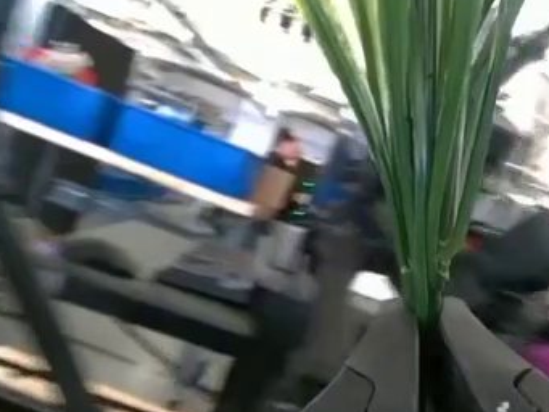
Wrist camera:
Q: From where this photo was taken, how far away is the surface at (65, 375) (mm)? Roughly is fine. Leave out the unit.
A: 440
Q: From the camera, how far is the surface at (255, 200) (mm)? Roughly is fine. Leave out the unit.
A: 2183
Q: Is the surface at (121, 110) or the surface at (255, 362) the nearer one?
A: surface at (255, 362)
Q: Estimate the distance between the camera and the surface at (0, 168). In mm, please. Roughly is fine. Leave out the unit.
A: 468
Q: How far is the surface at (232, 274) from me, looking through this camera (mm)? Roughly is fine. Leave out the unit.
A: 945
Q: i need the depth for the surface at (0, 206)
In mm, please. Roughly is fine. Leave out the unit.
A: 452
